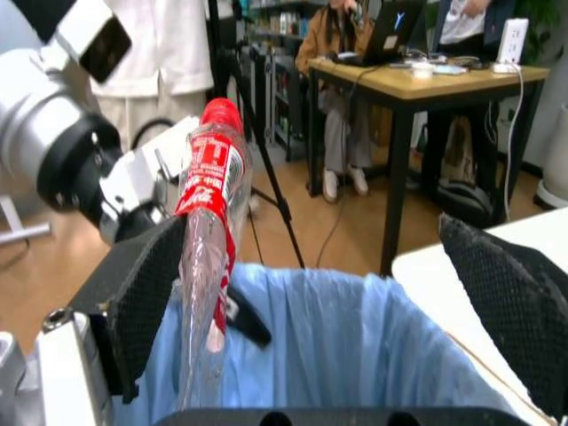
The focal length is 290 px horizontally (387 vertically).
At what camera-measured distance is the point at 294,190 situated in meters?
2.247

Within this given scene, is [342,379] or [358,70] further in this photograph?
[358,70]

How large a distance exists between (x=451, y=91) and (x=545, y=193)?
1.331 m

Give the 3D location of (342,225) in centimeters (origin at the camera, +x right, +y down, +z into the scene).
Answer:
(39.3, 5.0, 186.7)

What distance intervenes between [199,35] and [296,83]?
152.4cm

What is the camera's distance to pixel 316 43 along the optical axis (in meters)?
1.966

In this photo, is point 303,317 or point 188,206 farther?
point 303,317

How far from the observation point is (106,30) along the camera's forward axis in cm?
23.3

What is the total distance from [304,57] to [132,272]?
2.086m

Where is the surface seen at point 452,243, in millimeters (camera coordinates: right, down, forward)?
(67, 8, 113)

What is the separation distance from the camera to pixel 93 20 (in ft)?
0.746

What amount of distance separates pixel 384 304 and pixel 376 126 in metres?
2.658

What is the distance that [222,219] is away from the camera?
12.5 cm

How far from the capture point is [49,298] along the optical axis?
57.98 inches

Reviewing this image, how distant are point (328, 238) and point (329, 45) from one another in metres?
0.989

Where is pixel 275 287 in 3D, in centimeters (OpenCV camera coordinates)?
(-0.5, 4.7, 25.1)

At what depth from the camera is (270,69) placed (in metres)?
2.821

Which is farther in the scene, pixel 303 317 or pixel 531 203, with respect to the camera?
pixel 531 203

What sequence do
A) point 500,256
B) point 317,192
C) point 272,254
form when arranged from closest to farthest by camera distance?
point 500,256 < point 272,254 < point 317,192

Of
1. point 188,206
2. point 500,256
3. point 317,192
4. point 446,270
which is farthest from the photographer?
point 317,192

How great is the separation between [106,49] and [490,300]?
0.290 metres

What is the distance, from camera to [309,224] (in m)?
1.890

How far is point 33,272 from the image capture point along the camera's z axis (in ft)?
5.328
